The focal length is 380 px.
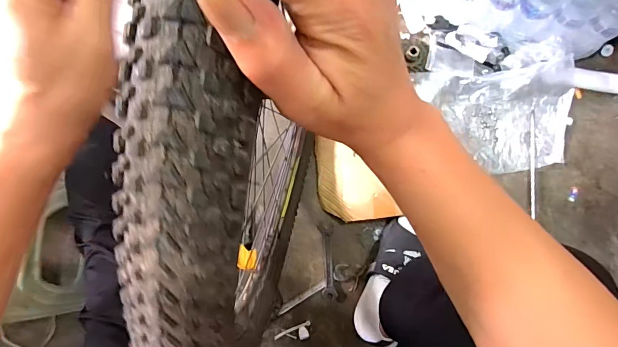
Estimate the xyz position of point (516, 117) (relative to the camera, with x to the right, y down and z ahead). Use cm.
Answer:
(43.7, -11.9, 78.1)

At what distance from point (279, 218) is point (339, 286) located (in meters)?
0.223

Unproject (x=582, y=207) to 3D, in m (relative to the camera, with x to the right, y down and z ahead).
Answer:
(0.558, 0.069, 0.759)

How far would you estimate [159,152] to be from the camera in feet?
0.485

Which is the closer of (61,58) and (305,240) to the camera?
(61,58)

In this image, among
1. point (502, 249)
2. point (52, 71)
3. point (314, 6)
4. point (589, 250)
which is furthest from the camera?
point (589, 250)

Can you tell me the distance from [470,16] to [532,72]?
0.179m

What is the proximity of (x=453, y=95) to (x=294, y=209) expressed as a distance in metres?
0.416

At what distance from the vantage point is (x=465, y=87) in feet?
2.559

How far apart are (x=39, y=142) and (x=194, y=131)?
0.147 meters

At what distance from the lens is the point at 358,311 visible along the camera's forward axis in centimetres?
69.8

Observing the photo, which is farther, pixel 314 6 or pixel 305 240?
pixel 305 240

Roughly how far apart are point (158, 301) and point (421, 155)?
149 millimetres

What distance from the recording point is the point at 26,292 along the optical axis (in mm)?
607

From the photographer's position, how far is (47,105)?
0.229 m

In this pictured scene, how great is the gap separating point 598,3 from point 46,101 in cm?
80.2

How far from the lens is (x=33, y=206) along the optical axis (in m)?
0.248

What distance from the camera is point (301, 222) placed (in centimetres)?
78.5

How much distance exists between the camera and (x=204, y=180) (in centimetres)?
15.4

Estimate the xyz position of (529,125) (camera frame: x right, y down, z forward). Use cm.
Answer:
(46.0, -9.9, 77.4)

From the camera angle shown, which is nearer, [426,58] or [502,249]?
[502,249]

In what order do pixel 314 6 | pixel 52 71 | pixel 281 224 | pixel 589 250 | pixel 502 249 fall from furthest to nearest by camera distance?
pixel 589 250 > pixel 281 224 > pixel 52 71 > pixel 502 249 > pixel 314 6

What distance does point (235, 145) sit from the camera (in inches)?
6.25
